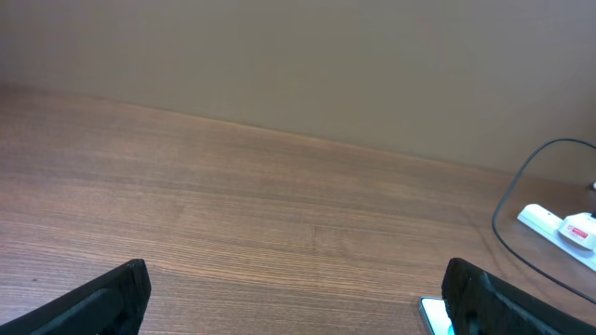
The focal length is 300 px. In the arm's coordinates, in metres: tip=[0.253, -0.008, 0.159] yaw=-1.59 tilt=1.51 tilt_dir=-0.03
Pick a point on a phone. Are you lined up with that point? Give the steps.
Phone: pixel (433, 311)
Spot straight below the gripper: below the image
Error right in the image ≈ 0.176 m
Error up in the image ≈ 0.124 m
Image right, in the arm's axes = (cos(yaw), sin(yaw)) = (cos(-1.59), sin(-1.59)) = (-0.019, -1.000)
Image up, in the arm's axes = (-sin(yaw), cos(yaw)) = (1.000, -0.019)
Move = error right × image right + error up × image up = 0.176 × (-0.019, -1.000) + 0.124 × (1.000, -0.019) = (0.121, -0.178) m
New position = tip + move = (0.253, -0.008) + (0.121, -0.178) = (0.374, -0.186) m
Length of the move = √(0.121² + (-0.178)²) = 0.215 m
Lined up (within 0.02 m)? 0.215 ≥ 0.02, so no
